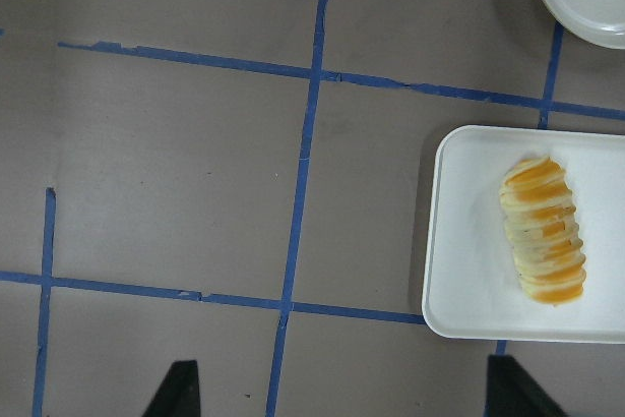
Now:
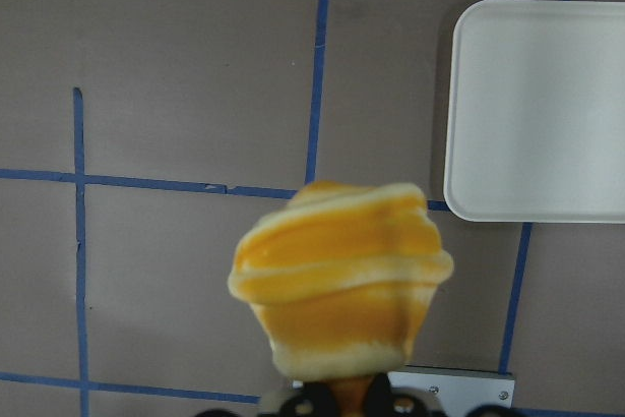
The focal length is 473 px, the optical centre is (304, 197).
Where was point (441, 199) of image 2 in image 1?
[418, 313]
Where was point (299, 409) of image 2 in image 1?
on the gripper
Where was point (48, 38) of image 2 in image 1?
[23, 136]
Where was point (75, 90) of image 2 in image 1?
[49, 190]
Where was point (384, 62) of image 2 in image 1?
[367, 177]
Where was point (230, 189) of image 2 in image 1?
[204, 297]
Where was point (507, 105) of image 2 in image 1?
[486, 224]
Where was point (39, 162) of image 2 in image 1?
[3, 261]
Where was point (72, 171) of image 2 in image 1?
[39, 272]
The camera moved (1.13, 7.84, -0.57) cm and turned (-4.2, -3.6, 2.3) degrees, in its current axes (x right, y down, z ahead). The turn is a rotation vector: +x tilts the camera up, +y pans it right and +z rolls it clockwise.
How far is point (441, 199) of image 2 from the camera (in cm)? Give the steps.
Same point in image 1: (418, 313)
Lens distortion: small
Corrected for the turn = (418, 313) rotated by (4.2, 3.6, -2.3) degrees = (452, 273)
Disparity in y = 273 - 199 = 74 px
Pixels from centre = 273 - 197 = 76 px
Depth = (focal length * move down - pixels from centre * move ahead) / disparity = (473 * 7.84 - 76 * (-0.57)) / 74 = (3708.32 - (-43.32)) / 74 = 3751.64 / 74 = 50.7 cm
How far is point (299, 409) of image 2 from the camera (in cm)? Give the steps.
Same point in image 1: it moves with the camera, so can't triangulate
Estimated depth: about 11.3 cm
